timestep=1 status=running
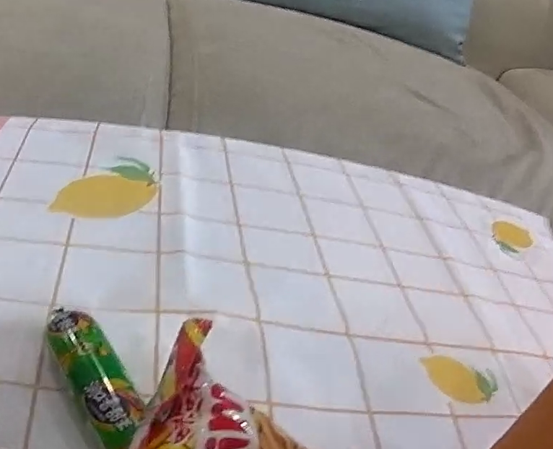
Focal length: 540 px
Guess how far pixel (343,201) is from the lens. about 39.7 centimeters
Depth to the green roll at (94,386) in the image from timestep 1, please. about 18.2 centimeters
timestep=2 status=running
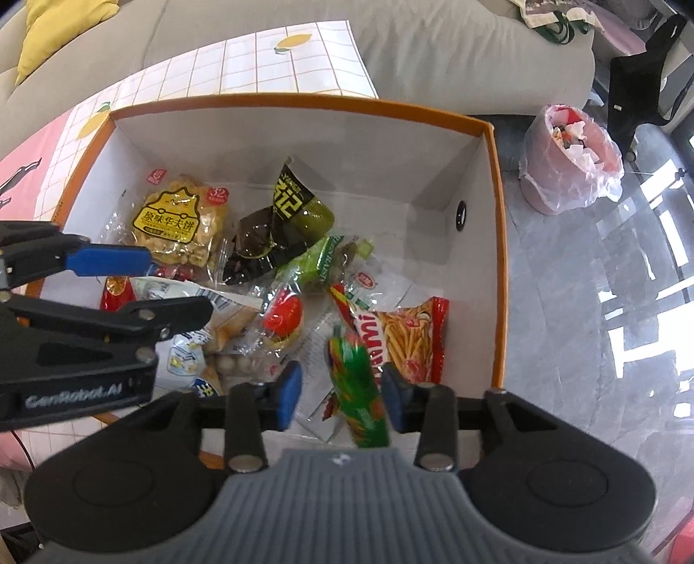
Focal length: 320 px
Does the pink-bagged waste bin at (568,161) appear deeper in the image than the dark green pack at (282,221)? yes
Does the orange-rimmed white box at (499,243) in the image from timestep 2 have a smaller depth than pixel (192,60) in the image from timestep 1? yes
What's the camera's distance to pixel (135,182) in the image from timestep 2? about 24.8 centimeters
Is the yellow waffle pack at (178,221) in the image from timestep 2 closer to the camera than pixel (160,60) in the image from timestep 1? yes
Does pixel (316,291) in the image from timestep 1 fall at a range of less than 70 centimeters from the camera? yes
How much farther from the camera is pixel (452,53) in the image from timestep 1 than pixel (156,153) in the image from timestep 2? 73.3 centimeters
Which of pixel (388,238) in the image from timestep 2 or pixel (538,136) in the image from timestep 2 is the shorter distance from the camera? pixel (388,238) in the image from timestep 2
